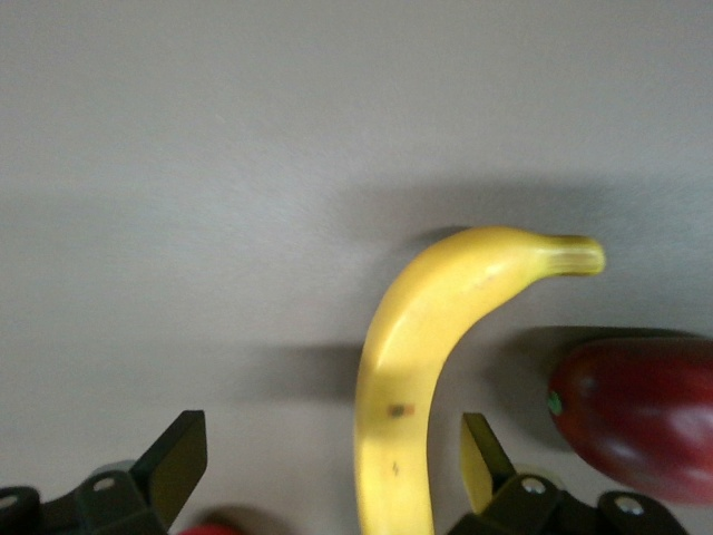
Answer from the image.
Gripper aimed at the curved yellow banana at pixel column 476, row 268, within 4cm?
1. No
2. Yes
1
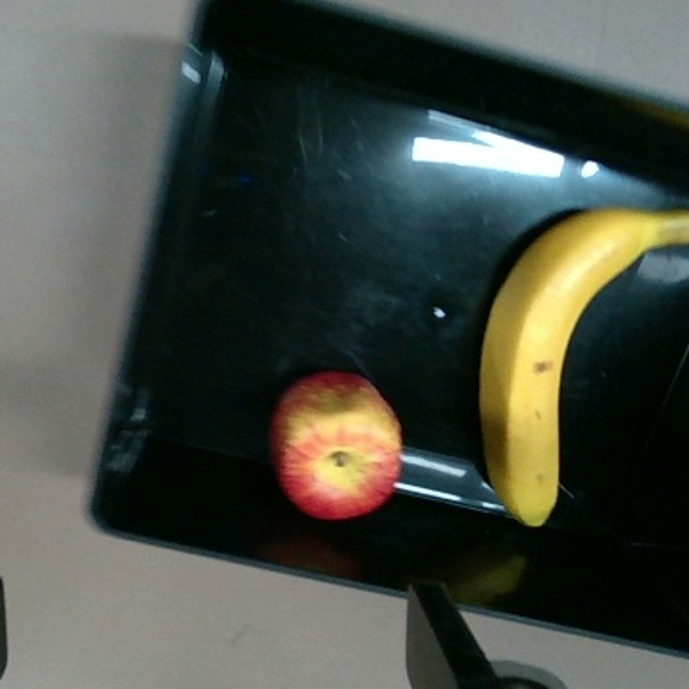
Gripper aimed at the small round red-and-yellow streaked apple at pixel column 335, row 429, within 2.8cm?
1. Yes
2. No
2
